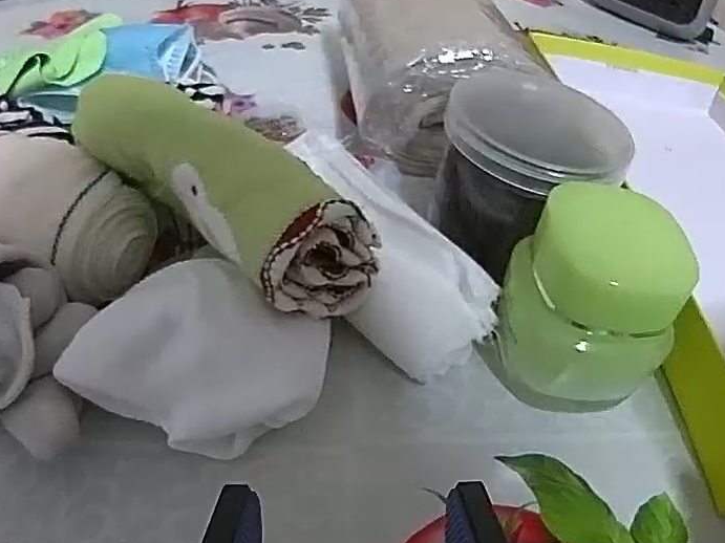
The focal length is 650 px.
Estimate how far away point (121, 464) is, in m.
0.180
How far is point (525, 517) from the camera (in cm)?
18.0
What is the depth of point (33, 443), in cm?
15.9
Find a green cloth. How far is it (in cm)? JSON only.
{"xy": [61, 66], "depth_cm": 27.6}
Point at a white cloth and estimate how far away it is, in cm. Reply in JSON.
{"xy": [189, 354], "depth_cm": 16.5}
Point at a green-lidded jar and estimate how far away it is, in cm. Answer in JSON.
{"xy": [597, 288], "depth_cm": 16.4}
